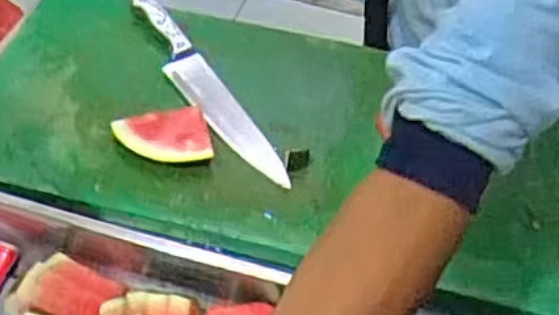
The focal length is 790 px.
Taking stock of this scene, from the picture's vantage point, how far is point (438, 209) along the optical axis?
0.459m

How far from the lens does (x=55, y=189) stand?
74.0 cm

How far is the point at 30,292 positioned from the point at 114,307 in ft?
0.233

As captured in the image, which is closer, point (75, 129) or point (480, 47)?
point (480, 47)

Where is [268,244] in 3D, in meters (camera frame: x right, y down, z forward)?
(-0.010, 0.080, 0.717)

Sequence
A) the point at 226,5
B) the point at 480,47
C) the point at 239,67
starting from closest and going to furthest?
the point at 480,47
the point at 239,67
the point at 226,5

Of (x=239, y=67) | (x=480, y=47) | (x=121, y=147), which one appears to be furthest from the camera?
(x=239, y=67)

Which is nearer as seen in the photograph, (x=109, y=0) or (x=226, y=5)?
(x=109, y=0)

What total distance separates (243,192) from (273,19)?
2033mm

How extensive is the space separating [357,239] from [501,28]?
5.70 inches

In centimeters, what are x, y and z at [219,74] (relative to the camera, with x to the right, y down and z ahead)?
(-6.4, -8.9, 83.9)

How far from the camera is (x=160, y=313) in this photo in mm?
615

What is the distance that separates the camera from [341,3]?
266.8 cm

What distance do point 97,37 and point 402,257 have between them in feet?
1.720

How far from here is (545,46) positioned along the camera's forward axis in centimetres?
46.3

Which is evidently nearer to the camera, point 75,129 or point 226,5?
point 75,129

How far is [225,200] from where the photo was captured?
749mm

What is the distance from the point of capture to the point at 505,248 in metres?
0.722

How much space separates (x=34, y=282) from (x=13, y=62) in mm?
313

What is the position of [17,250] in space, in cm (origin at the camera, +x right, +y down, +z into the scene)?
(-23.5, 8.3, 69.5)

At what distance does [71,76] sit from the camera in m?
0.834

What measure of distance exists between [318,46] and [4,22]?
1439mm

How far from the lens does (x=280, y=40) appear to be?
0.886m
